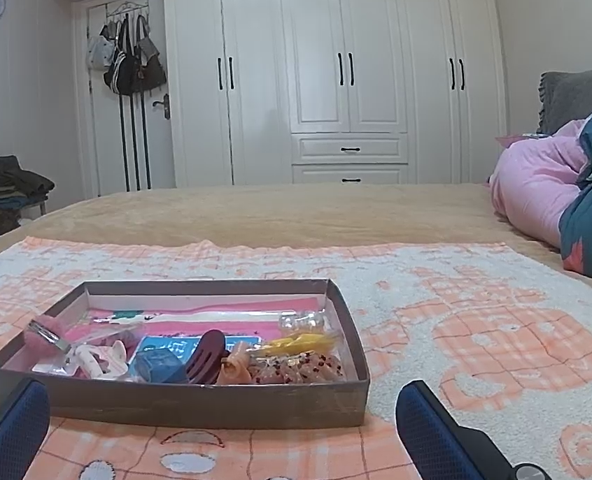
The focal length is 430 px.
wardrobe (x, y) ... x=331, y=72
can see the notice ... no
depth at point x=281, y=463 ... 0.248 m
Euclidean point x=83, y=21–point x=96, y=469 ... 3.870 m
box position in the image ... x=185, y=404
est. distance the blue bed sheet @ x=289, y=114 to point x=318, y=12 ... not found
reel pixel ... can't see any reel
